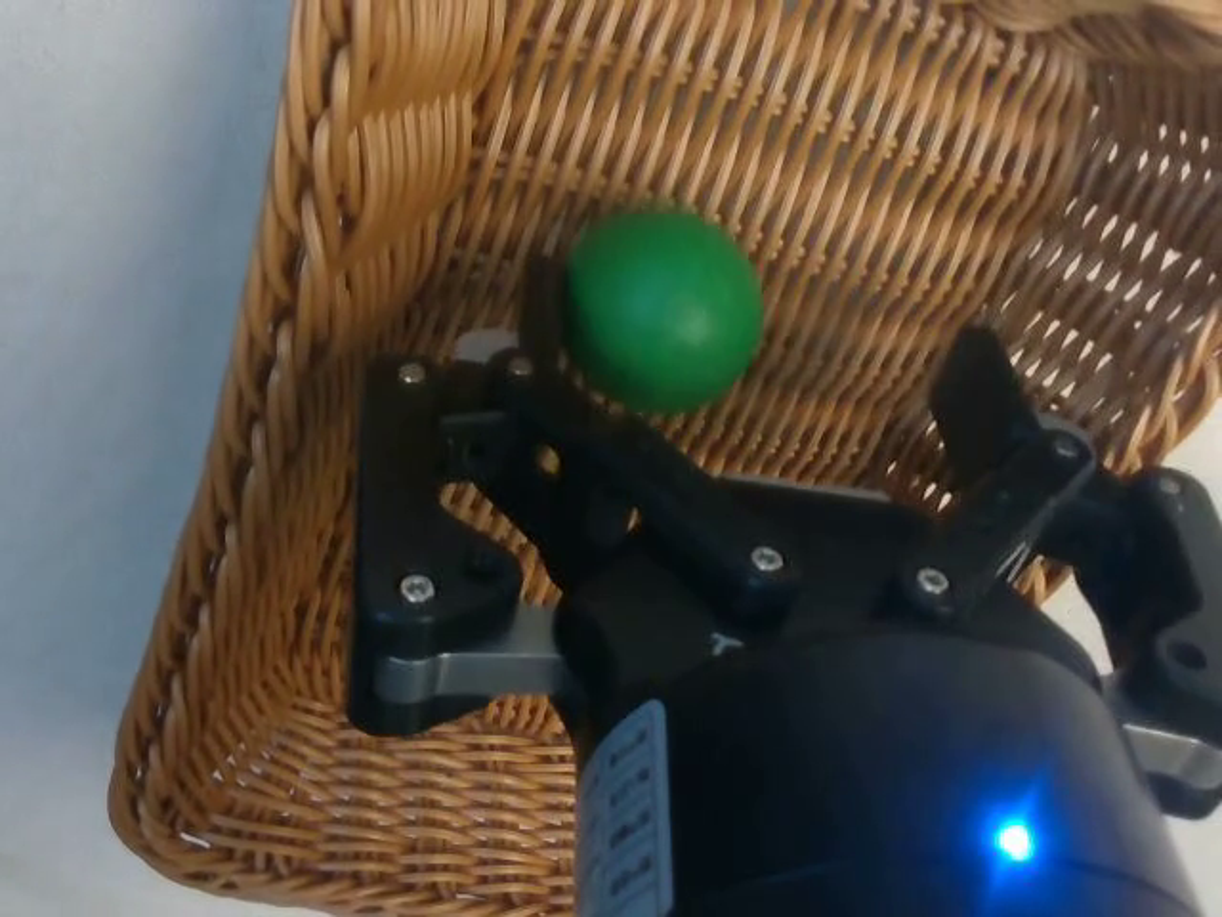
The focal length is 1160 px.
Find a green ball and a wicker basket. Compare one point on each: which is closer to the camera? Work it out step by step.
Green ball: at (663, 323), depth: about 22.1 cm
Wicker basket: at (927, 167), depth: about 25.8 cm
Comparison: 22.1 < 25.8
Closer to the camera: green ball
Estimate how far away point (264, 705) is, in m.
0.330
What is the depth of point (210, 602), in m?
0.259
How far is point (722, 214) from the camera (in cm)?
26.3
